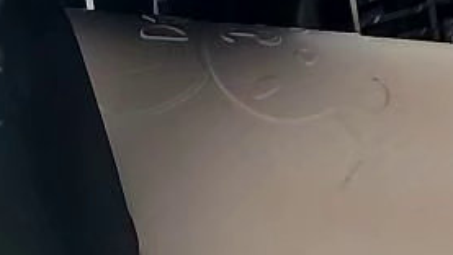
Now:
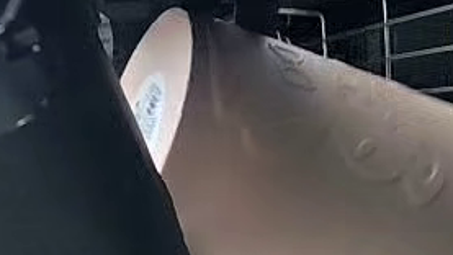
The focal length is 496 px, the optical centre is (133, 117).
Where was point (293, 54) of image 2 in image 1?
moved
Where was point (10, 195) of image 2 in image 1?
on the gripper
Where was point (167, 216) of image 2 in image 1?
on the gripper
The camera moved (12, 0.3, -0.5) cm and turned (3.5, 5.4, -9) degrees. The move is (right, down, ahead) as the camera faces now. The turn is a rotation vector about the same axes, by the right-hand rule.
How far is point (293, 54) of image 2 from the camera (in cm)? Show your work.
Match in image 1: it moved, so can't triangulate
Depth ~ 10.8 cm
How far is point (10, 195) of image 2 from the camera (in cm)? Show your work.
Match in image 1: it moves with the camera, so can't triangulate
Depth ~ 6.2 cm
